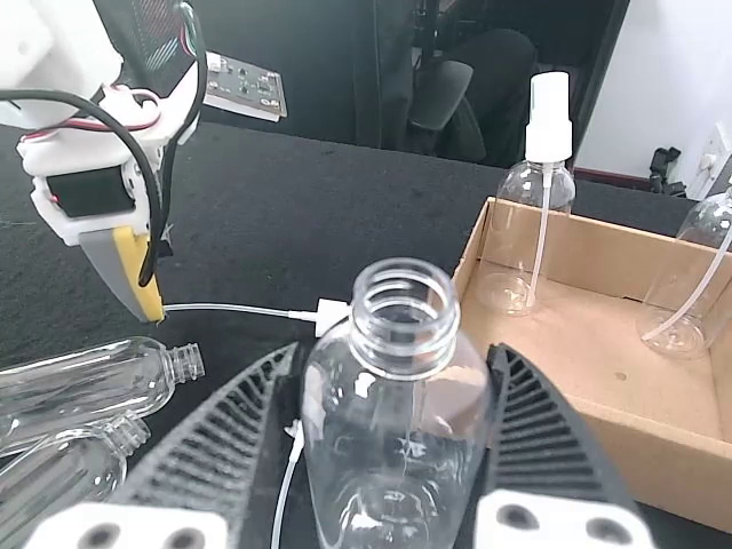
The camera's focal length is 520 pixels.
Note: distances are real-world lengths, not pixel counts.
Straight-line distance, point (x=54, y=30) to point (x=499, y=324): 276 millimeters.
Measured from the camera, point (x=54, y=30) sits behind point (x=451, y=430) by 93 millimeters.
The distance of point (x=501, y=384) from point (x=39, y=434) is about 253 millimeters.
